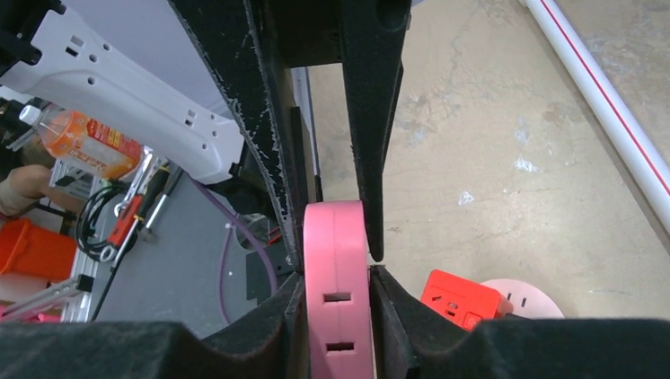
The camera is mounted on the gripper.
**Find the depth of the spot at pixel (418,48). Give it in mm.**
556 millimetres

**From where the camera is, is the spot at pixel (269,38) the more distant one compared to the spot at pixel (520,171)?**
no

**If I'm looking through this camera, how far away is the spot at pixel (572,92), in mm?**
410 millimetres

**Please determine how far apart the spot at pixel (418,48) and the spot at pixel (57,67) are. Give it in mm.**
433 millimetres

